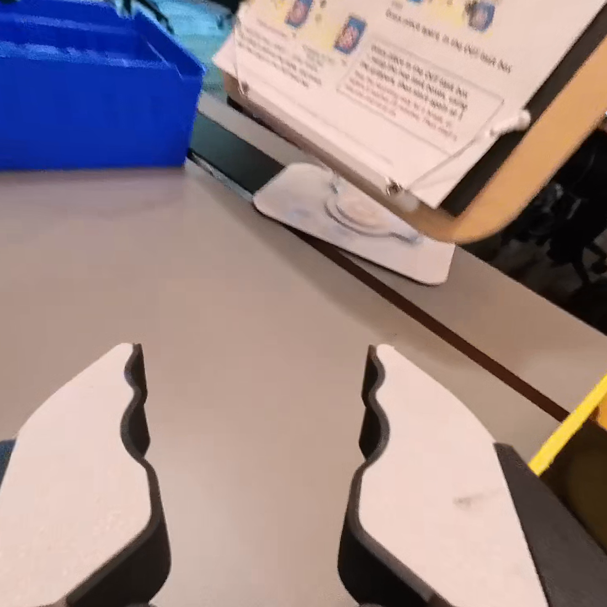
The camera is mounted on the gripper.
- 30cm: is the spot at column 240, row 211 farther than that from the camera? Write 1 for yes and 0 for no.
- 1
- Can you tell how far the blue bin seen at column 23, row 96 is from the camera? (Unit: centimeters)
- 39.8cm
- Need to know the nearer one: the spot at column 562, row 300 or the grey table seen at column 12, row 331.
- the grey table seen at column 12, row 331
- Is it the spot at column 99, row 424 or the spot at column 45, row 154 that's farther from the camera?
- the spot at column 45, row 154
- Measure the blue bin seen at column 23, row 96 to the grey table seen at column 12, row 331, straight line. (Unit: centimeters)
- 23.3cm
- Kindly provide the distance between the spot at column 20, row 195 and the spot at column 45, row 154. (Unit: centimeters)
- 5.7cm
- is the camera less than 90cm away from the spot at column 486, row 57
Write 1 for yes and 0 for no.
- 1
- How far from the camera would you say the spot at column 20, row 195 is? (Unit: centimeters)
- 40.7cm
